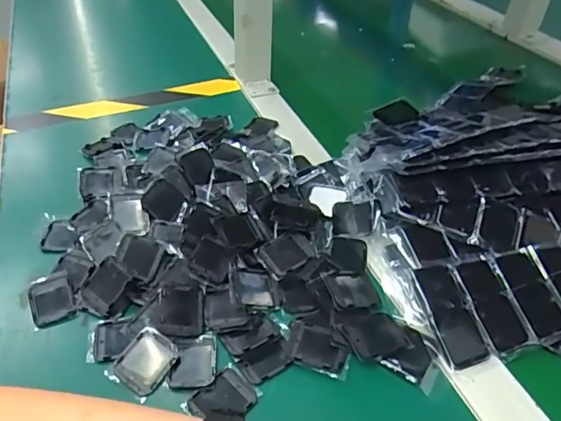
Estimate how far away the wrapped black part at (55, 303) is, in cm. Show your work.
Opposite edges: (29, 308), (73, 293)
Physical size ≈ 3.6 cm
Size in the image = √((73 − 29)² + (308 − 293)²) = 46 px
Focal length ≈ 480 px
Distance from the camera = focal length × physical size / size in the image = 480 × 3.6 / 46 = 37.6 cm
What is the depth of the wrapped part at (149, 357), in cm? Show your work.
Opposite edges: (165, 336), (126, 387)
Physical size ≈ 4.4 cm
Size in the image = √((165 − 126)² + (387 − 336)²) = 64 px
Distance from the camera = focal length × physical size / size in the image = 480 × 4.4 / 64 = 33.0 cm
